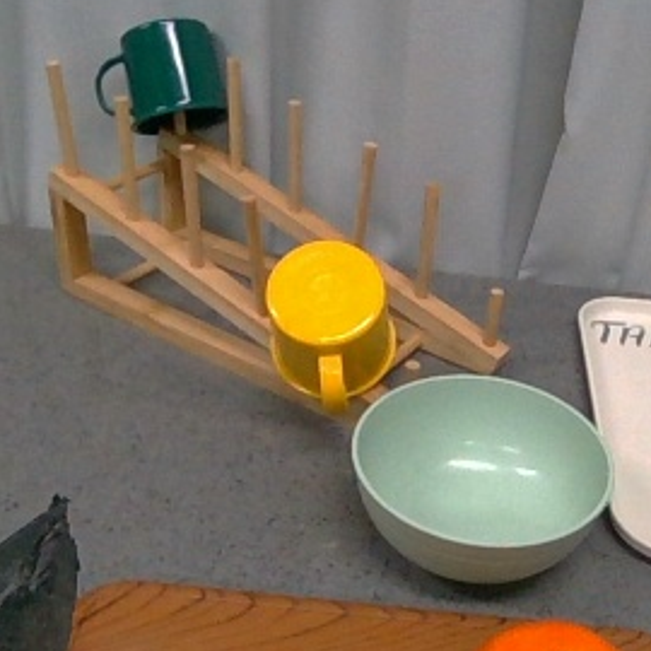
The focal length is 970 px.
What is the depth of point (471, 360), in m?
0.658
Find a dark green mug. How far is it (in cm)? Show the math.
Location: (169, 68)
Endpoints: (155, 20), (163, 128)
Apparent size = sqrt((163 - 155)**2 + (128 - 20)**2) = 108 px
Actual size ~ 7.4 cm
Distance from the camera = focal length * actual size / apparent size = 970 * 7.4 / 108 = 66.5 cm
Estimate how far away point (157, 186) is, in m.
0.745
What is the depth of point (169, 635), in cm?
44.4
